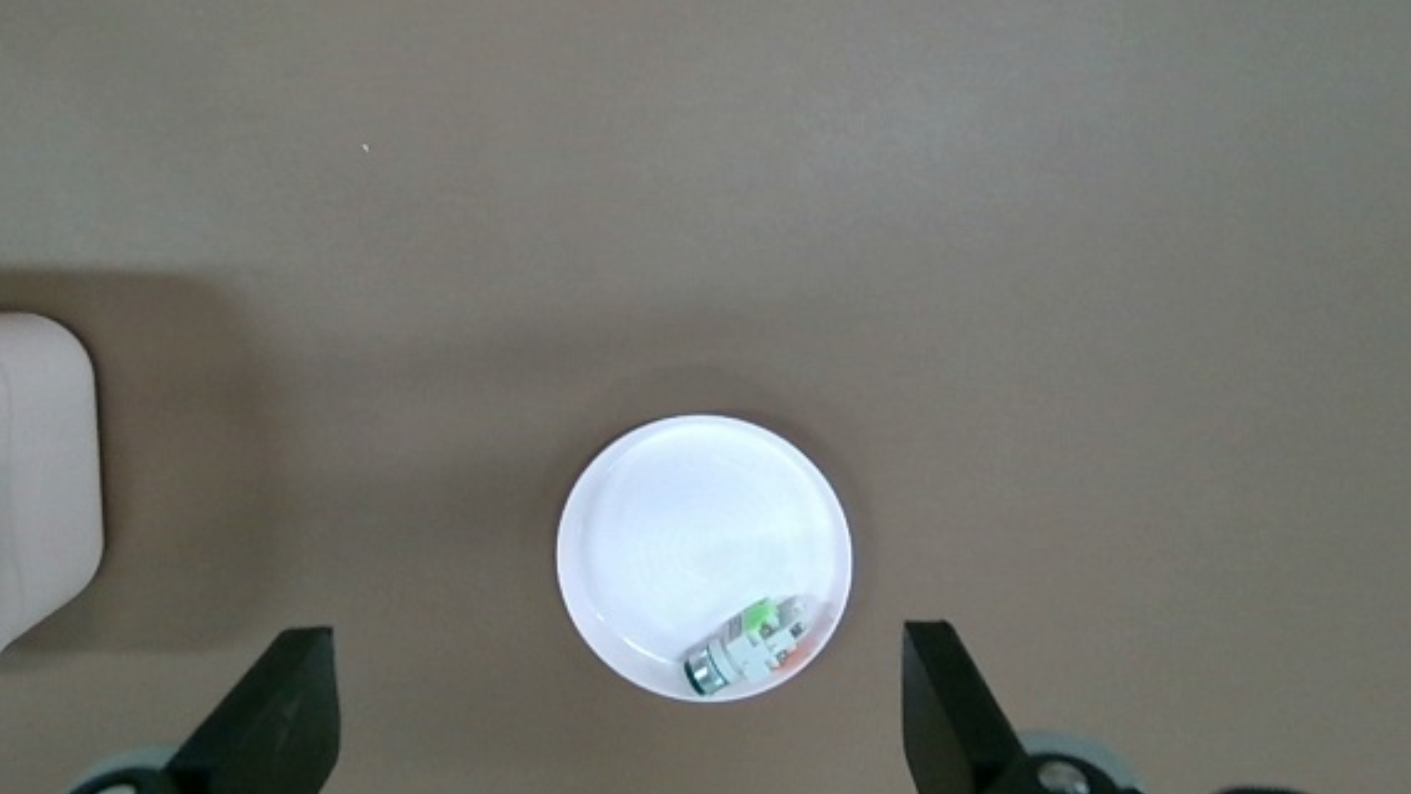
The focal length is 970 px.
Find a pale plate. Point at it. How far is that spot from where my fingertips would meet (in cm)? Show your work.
Where the fingertips would meet: pixel (618, 643), depth ≈ 16.4 cm
Pale plate: pixel (678, 523), depth ≈ 61.3 cm
Forward = object depth - fingertip depth = 61.3 - 16.4 = 44.9 cm
Right of the fingertips ≈ 0.8 cm
Down from the fingertips ≈ 8.7 cm
Straight-line distance = √(forward² + right² + down²) = √(44.9² + 0.8² + 8.7²) = 45.7 cm
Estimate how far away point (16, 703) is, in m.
0.659
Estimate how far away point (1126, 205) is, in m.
0.580
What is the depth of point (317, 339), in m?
0.623
